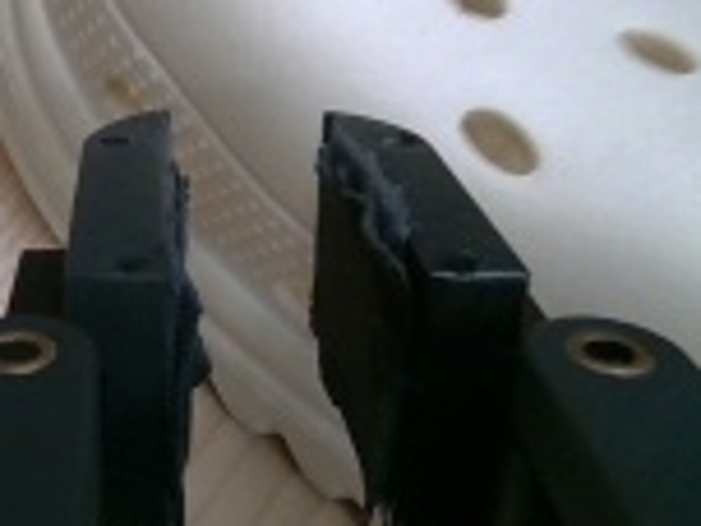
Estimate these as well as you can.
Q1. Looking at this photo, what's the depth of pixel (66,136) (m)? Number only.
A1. 0.139

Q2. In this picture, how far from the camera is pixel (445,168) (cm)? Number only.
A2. 8.8

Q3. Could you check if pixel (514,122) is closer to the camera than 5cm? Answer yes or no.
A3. No.

